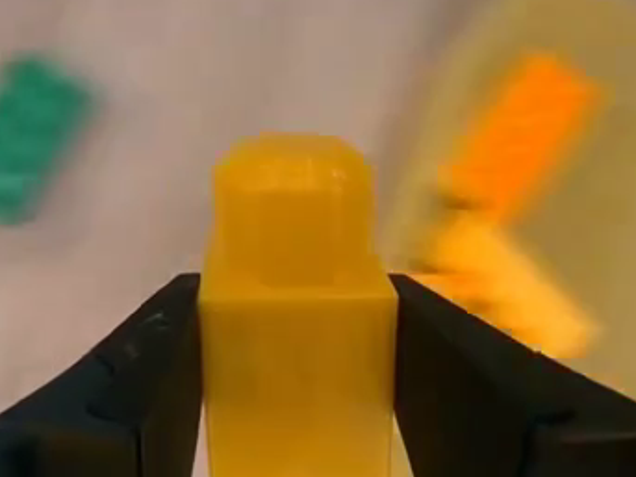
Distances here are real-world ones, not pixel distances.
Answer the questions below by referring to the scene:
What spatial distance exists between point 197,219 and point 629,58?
19.6cm

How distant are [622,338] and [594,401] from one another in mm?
234

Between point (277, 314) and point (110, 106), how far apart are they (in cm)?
17.4

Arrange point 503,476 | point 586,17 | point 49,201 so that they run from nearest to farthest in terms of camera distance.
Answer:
1. point 503,476
2. point 49,201
3. point 586,17

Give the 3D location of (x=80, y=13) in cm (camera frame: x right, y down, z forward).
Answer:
(-9.6, -9.1, 22.8)

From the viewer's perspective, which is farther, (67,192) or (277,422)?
(67,192)

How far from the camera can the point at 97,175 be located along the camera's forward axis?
0.767 feet

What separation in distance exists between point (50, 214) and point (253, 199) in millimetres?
170

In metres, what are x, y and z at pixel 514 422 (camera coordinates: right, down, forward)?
(0.020, 0.019, 0.066)

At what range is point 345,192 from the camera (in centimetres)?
9.4

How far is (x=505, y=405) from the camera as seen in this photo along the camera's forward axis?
0.07 metres

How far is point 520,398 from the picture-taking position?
6.8 centimetres

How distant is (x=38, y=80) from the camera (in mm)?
208

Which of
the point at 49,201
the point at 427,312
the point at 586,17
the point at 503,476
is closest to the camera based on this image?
the point at 503,476

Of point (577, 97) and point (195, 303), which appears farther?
point (577, 97)

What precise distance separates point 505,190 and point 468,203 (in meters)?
0.01

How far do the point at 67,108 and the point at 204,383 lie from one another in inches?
6.20

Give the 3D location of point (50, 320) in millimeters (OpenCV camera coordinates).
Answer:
(-109, 33, 234)

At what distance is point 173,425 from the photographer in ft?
0.24

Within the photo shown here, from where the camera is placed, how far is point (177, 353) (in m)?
0.07

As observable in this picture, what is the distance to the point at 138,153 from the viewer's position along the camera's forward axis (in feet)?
0.78

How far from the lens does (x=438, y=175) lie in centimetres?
25.8
